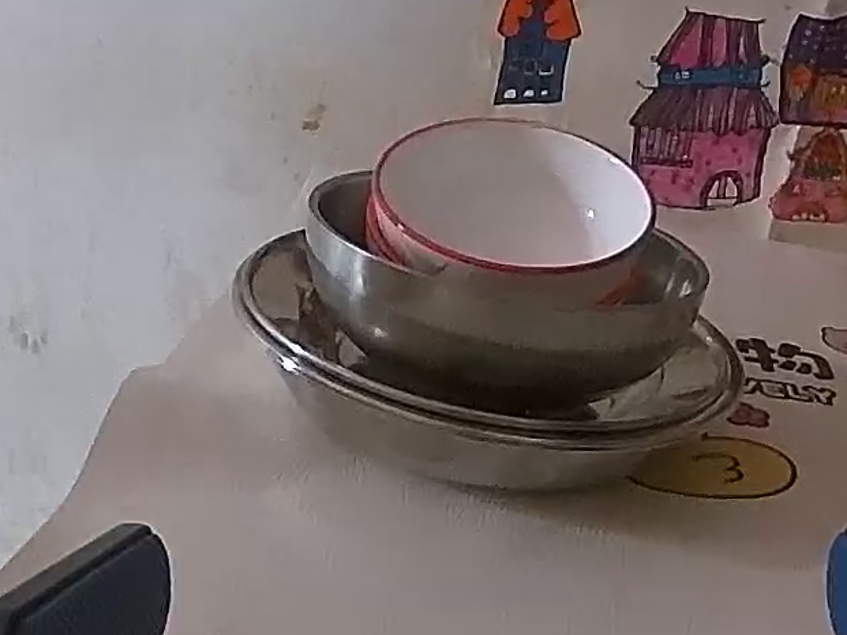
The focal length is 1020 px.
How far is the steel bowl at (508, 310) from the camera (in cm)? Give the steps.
True size ≈ 11.1 cm
Edge pixels: (311, 266), (685, 339)
Size in the image = √((685 - 311)² + (339 - 266)²) = 381 px
Depth = focal length · true size / size in the image = 1020 · 11.1 / 381 = 29.7 cm
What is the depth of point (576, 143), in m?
0.346
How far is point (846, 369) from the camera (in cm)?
41.1
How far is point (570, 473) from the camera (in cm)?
28.2
